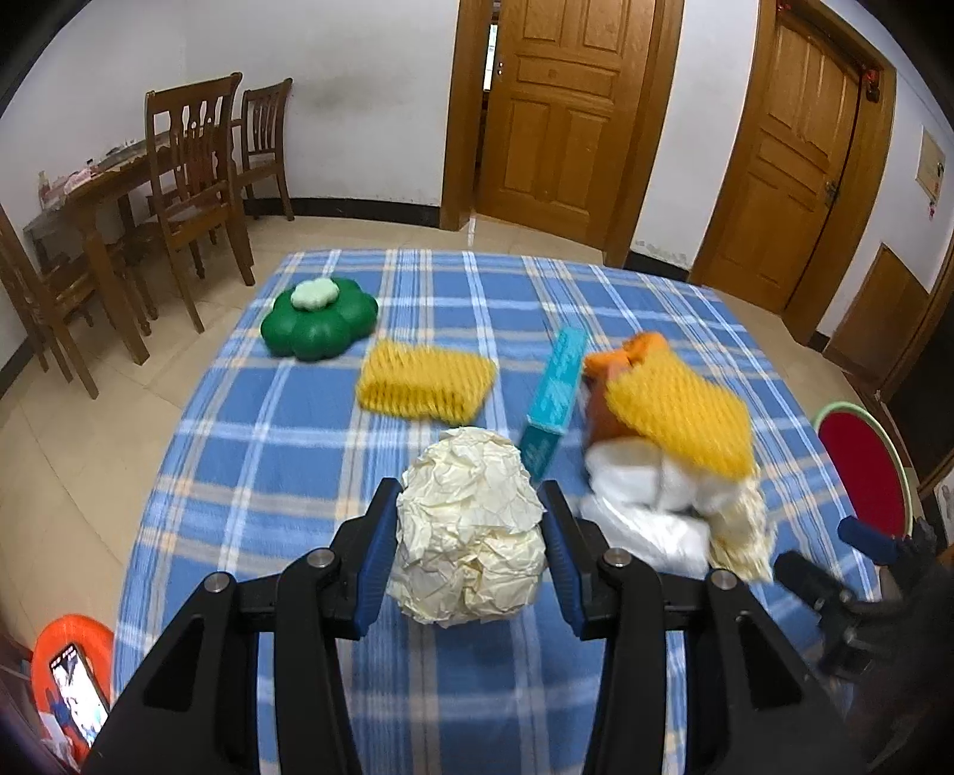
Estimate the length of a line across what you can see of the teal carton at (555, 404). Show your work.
True span: about 2.1 cm
Endpoints: (533, 396), (572, 411)
Span in the image = sqrt((572 - 533)^2 + (411 - 396)^2) = 42 px
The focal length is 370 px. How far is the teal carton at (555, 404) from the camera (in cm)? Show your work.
Distance from the camera = focal length * true span / span in the image = 370 * 2.1 / 42 = 18.5 cm
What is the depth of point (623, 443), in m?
0.18
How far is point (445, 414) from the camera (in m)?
0.22
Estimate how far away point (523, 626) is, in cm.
14.8
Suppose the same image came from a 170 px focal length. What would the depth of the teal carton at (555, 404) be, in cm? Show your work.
Distance from the camera = focal length * true span / span in the image = 170 * 2.1 / 42 = 8.5 cm
